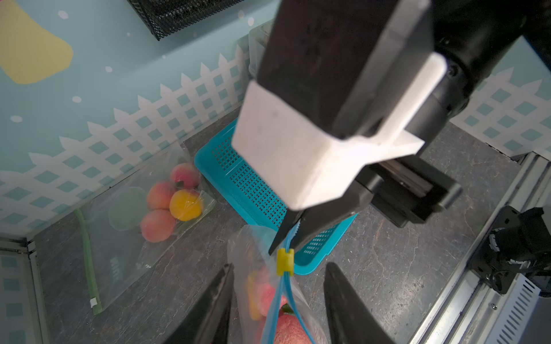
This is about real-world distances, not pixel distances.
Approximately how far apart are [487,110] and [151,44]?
36.10 inches

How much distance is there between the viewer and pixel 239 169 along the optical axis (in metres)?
0.55

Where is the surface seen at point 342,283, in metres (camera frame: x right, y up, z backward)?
(0.026, -0.045, -0.079)

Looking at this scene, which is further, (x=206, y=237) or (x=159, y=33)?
(x=206, y=237)

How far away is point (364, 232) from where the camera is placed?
0.46 meters

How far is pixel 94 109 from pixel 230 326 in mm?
537

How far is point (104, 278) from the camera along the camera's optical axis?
0.43 meters

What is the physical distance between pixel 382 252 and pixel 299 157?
0.49 m

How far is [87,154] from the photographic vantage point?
1.587ft

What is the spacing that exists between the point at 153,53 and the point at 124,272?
18.87 inches

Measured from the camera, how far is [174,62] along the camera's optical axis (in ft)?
1.63

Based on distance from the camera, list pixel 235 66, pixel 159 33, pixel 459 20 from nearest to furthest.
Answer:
1. pixel 459 20
2. pixel 159 33
3. pixel 235 66

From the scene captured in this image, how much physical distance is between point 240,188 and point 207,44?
37.8cm

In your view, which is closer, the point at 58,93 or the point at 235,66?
the point at 58,93

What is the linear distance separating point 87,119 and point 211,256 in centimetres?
41.1

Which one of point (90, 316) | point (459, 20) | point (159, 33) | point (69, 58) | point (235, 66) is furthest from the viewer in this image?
point (235, 66)

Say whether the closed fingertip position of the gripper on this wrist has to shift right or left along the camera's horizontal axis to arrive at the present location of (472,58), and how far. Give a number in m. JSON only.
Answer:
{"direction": "right", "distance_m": 0.107}

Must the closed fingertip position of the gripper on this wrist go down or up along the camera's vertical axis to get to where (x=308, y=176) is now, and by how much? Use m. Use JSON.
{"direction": "up", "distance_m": 0.048}

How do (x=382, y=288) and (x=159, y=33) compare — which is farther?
(x=382, y=288)

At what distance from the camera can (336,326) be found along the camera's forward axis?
79mm

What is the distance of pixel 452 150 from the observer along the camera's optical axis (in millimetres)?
559

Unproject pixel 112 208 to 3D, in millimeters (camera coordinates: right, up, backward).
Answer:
(-435, -103, -506)

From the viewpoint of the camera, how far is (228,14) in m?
0.52

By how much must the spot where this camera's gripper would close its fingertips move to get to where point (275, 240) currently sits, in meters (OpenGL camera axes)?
(-0.002, 0.000, -0.046)

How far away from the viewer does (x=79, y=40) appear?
1.187 feet

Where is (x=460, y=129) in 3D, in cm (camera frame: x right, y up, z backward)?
(56.3, 10.8, -59.4)

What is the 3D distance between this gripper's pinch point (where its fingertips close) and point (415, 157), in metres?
0.09
